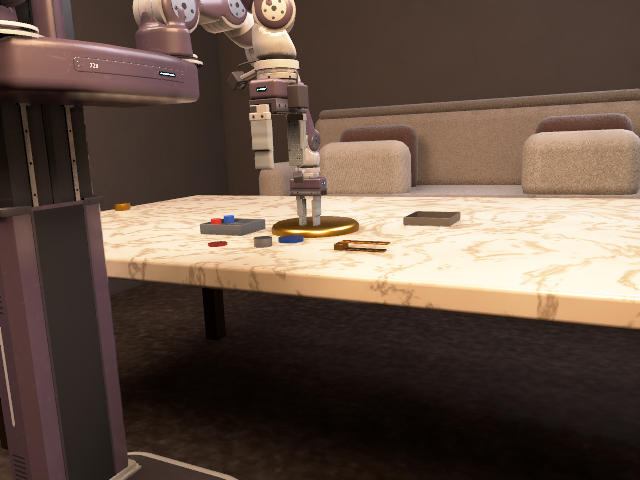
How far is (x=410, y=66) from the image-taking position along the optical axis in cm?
411.1

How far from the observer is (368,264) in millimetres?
1179

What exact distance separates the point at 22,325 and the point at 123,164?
3.046 meters

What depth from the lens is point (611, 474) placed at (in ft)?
5.361

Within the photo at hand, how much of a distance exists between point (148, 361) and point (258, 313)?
32.11 inches

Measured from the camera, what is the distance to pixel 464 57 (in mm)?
3931

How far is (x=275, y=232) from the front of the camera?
1589 mm

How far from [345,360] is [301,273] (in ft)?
4.914

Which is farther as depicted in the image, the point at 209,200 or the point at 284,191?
the point at 284,191

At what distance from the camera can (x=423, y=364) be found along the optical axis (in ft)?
8.116

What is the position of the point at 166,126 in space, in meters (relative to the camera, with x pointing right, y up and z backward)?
(-1.183, 0.875, -4.284)

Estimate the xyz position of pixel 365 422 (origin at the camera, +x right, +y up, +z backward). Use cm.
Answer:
(16.3, -65.4, -199.3)

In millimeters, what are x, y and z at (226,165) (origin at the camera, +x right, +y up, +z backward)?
(-840, 669, -4994)

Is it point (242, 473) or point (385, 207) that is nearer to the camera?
point (242, 473)

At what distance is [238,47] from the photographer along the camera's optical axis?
4730mm

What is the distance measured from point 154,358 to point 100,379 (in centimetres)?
150.9

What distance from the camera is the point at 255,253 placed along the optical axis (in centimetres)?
134.7

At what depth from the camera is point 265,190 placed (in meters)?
3.656

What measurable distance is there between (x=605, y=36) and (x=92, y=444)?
12.151ft

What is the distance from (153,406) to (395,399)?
0.949 m

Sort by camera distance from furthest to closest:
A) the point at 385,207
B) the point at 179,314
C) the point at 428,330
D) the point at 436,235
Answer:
1. the point at 179,314
2. the point at 428,330
3. the point at 385,207
4. the point at 436,235

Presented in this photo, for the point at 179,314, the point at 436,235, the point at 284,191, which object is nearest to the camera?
the point at 436,235

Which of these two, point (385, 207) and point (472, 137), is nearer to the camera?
point (385, 207)
